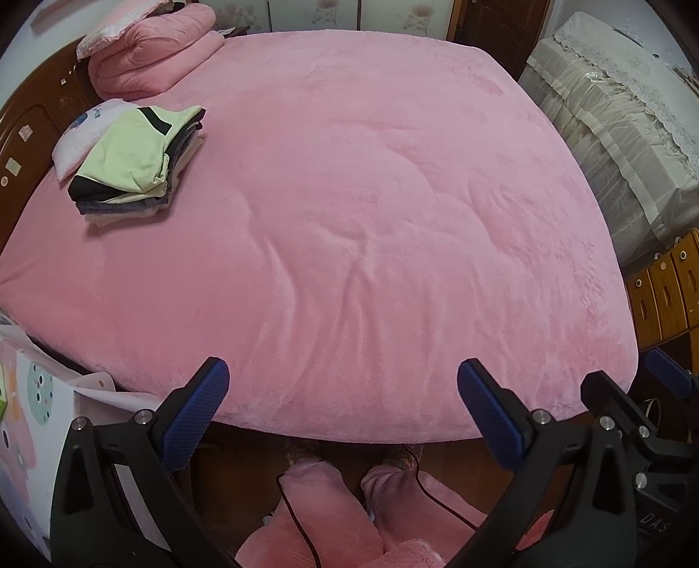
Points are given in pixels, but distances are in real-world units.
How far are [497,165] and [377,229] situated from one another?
43.4 centimetres

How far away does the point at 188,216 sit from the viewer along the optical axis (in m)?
0.509

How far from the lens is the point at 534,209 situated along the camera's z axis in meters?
0.553

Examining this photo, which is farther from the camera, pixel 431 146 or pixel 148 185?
pixel 431 146

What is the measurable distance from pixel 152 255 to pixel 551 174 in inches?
43.48

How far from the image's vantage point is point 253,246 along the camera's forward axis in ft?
1.580

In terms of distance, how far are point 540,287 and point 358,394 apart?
0.419 m

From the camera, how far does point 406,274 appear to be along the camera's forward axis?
463 millimetres

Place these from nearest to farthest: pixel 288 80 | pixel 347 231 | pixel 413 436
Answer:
1. pixel 413 436
2. pixel 347 231
3. pixel 288 80

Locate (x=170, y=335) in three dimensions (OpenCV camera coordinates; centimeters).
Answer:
(-31.9, 9.1, 40.4)

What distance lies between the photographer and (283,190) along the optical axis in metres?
0.539

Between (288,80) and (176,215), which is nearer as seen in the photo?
(176,215)

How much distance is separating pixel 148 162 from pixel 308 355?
53.9 cm

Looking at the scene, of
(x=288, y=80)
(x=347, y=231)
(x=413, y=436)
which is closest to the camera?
(x=413, y=436)

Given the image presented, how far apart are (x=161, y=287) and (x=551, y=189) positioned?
1.010 metres

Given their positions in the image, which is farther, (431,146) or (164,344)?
(431,146)

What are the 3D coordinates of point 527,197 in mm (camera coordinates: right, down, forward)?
(456, -220, 566)

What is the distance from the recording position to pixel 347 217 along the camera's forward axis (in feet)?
1.677

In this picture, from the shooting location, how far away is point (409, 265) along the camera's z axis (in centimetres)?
47.0

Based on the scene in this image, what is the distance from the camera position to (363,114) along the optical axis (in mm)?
672

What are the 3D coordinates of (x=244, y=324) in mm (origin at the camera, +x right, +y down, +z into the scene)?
(-171, 66, 421)

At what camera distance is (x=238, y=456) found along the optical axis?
2.932ft

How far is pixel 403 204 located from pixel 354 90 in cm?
53.5
